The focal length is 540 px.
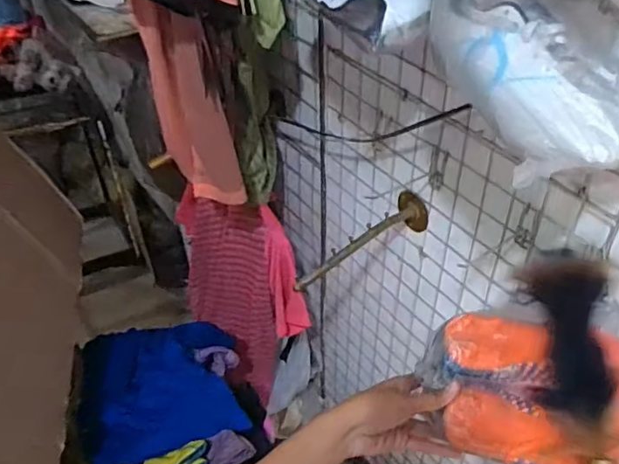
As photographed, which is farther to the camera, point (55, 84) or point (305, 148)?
point (55, 84)

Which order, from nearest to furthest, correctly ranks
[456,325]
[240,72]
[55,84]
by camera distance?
1. [456,325]
2. [240,72]
3. [55,84]

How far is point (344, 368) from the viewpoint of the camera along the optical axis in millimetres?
1402

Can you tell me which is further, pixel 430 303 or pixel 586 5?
pixel 430 303

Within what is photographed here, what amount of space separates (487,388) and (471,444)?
5.9 cm

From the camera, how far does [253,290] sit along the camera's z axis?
1.243 metres

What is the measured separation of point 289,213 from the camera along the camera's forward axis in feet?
4.414

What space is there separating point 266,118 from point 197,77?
1.025 feet

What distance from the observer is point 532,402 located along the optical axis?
512mm

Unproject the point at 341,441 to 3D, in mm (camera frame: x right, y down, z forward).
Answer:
(30, 187, 472)

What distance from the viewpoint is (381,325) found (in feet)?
3.804

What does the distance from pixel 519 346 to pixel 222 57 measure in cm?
60.7

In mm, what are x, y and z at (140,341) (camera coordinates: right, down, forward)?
(-314, 213, 1085)

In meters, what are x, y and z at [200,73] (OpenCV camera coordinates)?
(-0.148, -0.221, 0.820)

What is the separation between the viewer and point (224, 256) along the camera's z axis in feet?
4.390

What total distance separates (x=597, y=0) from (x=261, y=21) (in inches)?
19.66

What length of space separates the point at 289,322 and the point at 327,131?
0.422 meters

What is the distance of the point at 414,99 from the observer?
829 mm

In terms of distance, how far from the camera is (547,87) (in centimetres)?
42.8

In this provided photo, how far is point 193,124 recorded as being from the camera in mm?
913

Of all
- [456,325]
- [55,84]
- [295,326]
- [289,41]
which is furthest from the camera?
[55,84]

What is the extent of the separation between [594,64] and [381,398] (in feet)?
1.132

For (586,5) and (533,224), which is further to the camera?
(533,224)
